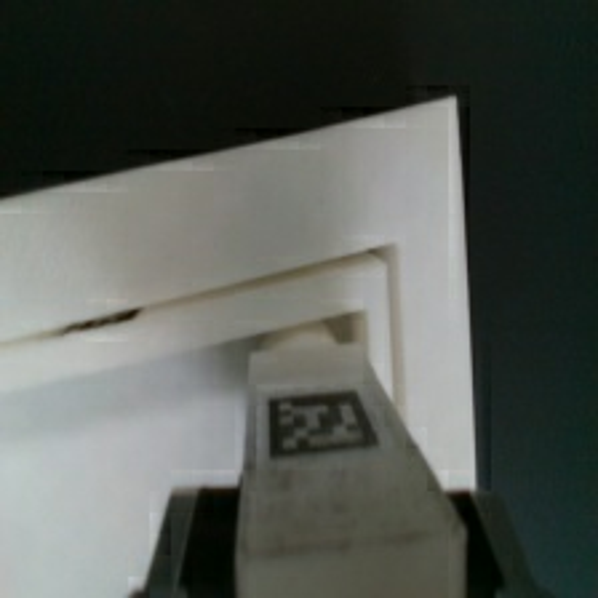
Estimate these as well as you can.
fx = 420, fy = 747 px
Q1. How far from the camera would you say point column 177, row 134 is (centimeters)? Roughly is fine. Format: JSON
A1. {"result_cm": 13}

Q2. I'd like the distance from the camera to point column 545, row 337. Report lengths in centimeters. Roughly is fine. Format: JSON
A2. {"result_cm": 16}

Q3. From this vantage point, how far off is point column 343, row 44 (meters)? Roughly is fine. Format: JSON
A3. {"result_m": 0.14}

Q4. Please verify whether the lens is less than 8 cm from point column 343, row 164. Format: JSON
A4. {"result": false}

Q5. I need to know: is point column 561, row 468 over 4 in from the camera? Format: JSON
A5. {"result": true}

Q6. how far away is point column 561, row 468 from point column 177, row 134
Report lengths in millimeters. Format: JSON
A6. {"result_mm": 156}

